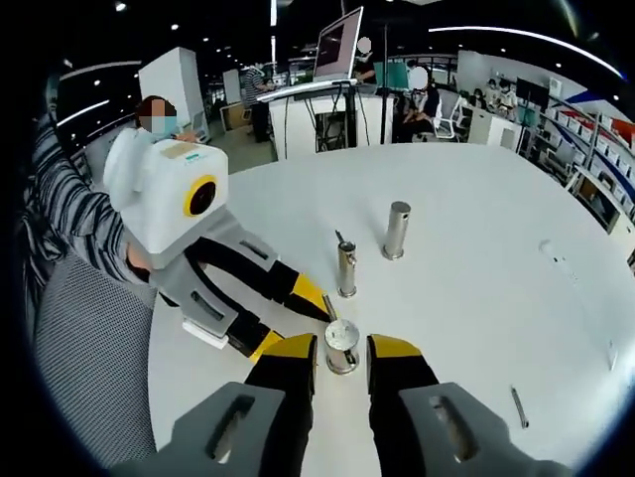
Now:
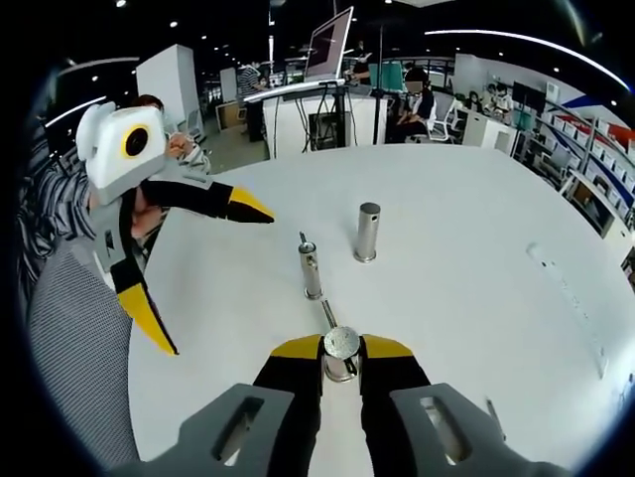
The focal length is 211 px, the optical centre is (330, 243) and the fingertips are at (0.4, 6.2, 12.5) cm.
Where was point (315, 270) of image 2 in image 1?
[352, 268]
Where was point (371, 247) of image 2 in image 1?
[399, 245]
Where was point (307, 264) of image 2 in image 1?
[346, 262]
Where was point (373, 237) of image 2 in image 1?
[402, 235]
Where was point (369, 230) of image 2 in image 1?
[399, 228]
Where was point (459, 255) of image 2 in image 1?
[480, 252]
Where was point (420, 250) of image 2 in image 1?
[443, 248]
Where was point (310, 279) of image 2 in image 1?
[344, 277]
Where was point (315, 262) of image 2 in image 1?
[354, 260]
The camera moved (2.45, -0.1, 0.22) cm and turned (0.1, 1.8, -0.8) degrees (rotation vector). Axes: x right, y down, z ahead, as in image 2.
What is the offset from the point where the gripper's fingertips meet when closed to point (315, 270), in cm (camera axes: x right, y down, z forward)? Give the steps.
Same point in image 1: (352, 268)
Lens distortion: small
Without the rotation = (352, 268) rotated by (-0.1, -1.8, 0.8) degrees = (345, 269)
Disparity in x = 345 − 315 = 30 px
Pixels from centre = 345 − 330 = 15 px
Depth = (focal length × move right − pixels from centre × move ahead) ÷ disparity = (211 × 2.45 − 15 × 0.22) ÷ 30 = (516.95 − 3.3) ÷ 30 = 513.65 ÷ 30 = 17.1 cm
Right of the camera = (x − centre x) × depth ÷ focal length = (315 − 330) × 17.1 ÷ 211 = -1.2 cm
Down from the camera = (y − centre y) × depth ÷ focal length = (270 − 243) × 17.1 ÷ 211 = 2.2 cm
Offset = (right, down, depth) − fingertips = (-1.2, 2.2, 17.1) − (0.4, 6.2, 12.5) = (-1.6, -4.0, 4.6) cm
Is that point where the fingertips would close? no
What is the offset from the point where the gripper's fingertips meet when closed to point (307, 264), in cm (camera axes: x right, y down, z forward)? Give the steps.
Same point in image 1: (346, 262)
Lens distortion: small
Without the rotation = (346, 262) rotated by (-0.1, -1.8, 0.8) degrees = (339, 263)
Disparity in x = 339 − 307 = 32 px
Pixels from centre = 339 − 330 = 9 px
Depth = (focal length × move right − pixels from centre × move ahead) ÷ disparity = (211 × 2.45 − 9 × 0.22) ÷ 32 = (516.95 − 1.98) ÷ 32 = 514.97 ÷ 32 = 16.1 cm
Right of the camera = (x − centre x) × depth ÷ focal length = (307 − 330) × 16.1 ÷ 211 = -1.8 cm
Down from the camera = (y − centre y) × depth ÷ focal length = (264 − 243) × 16.1 ÷ 211 = 1.6 cm
Offset = (right, down, depth) − fingertips = (-1.8, 1.6, 16.1) − (0.4, 6.2, 12.5) = (-2.2, -4.6, 3.6) cm
Is that point where the fingertips would close? no
